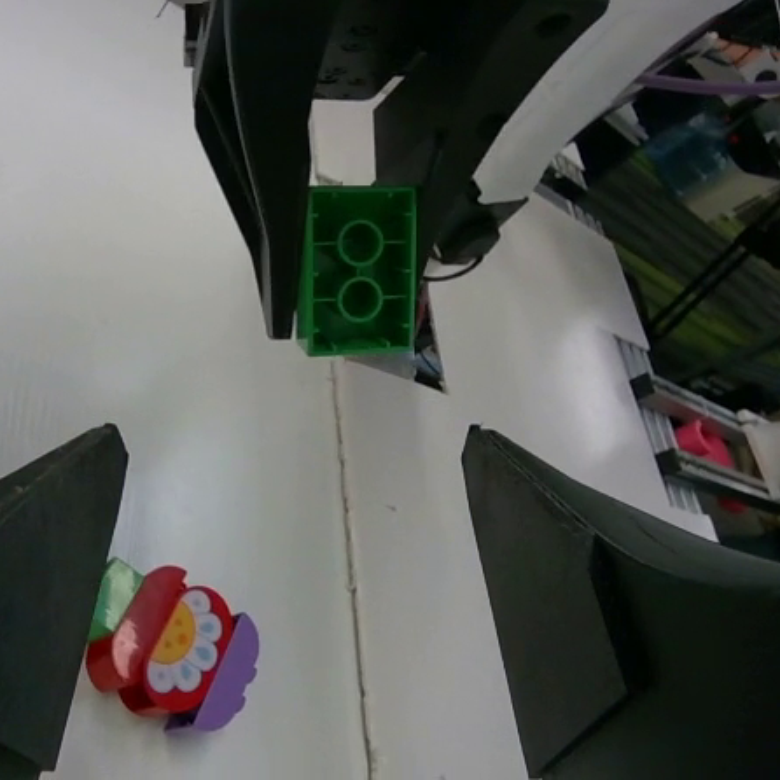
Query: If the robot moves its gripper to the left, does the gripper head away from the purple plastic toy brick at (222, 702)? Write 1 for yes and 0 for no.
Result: 0
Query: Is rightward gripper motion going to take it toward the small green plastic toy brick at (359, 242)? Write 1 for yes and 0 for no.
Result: 1
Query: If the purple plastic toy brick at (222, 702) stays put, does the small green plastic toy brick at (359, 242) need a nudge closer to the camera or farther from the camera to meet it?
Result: farther
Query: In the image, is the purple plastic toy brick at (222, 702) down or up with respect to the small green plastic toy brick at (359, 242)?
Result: down
